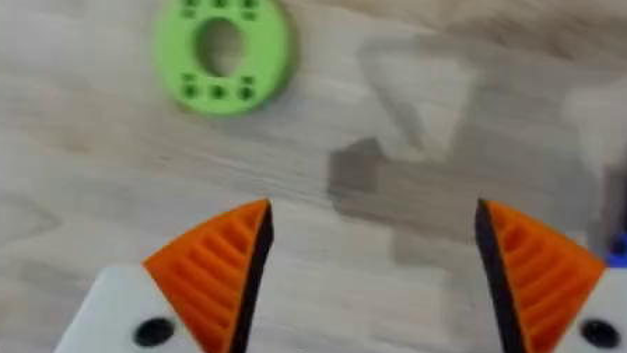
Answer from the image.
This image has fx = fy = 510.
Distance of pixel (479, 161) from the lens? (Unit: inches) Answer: 13.4 inches
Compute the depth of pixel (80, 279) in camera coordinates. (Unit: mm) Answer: 414 millimetres
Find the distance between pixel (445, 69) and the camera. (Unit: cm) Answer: 33.5 centimetres
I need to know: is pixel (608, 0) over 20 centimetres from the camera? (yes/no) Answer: yes
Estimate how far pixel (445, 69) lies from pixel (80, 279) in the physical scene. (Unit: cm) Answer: 31.6 centimetres
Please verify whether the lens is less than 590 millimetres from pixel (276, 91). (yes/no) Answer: yes
